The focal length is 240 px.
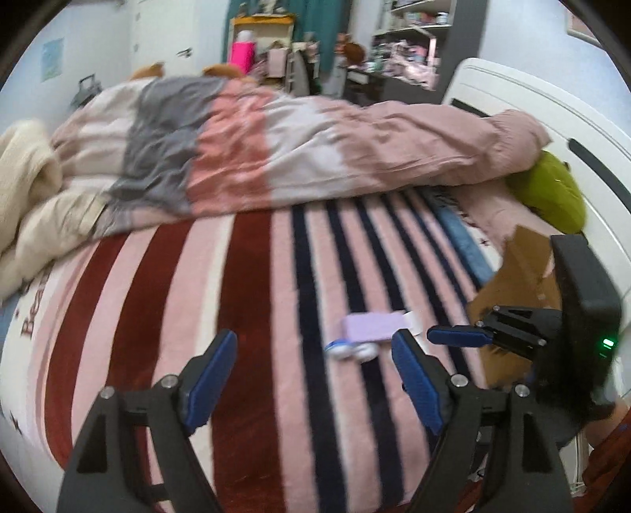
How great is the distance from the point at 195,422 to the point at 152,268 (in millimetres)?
333

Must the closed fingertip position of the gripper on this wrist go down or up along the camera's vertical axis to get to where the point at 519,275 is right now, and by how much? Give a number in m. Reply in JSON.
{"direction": "up", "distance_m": 0.025}

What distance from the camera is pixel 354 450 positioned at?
201mm

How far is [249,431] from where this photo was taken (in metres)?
0.201

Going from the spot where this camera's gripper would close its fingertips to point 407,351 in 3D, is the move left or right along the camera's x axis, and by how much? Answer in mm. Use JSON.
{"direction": "right", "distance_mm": 41}

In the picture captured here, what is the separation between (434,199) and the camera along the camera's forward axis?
0.587 metres

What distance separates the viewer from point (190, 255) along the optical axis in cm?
34.6

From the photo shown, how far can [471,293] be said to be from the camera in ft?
1.241

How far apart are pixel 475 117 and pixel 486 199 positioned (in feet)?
0.743

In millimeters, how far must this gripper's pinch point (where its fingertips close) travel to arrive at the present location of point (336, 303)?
202

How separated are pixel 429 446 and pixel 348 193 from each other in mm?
455

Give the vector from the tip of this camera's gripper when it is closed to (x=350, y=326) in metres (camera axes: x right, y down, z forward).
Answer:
(0.043, 0.036, 0.150)

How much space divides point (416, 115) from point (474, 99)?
843 mm

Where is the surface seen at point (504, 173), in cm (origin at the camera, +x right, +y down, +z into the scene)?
(52.7, -25.9, 48.0)

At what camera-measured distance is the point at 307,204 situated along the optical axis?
0.483 metres

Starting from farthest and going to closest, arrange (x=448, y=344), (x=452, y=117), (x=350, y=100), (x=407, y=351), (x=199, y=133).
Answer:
1. (x=350, y=100)
2. (x=452, y=117)
3. (x=199, y=133)
4. (x=448, y=344)
5. (x=407, y=351)

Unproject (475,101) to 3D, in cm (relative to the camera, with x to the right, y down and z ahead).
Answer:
(83.9, -86.1, 82.1)

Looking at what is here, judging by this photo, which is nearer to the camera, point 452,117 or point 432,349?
point 432,349

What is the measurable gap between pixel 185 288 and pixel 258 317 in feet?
0.374

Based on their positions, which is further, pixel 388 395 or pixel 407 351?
pixel 388 395

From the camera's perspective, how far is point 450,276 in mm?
397

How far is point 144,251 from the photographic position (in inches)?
13.09

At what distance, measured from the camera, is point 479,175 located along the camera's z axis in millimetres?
503

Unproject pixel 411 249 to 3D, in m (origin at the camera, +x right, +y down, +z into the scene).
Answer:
(0.184, -0.034, 0.433)

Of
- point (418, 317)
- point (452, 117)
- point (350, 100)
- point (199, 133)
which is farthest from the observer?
point (350, 100)

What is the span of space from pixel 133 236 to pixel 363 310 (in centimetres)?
41.3
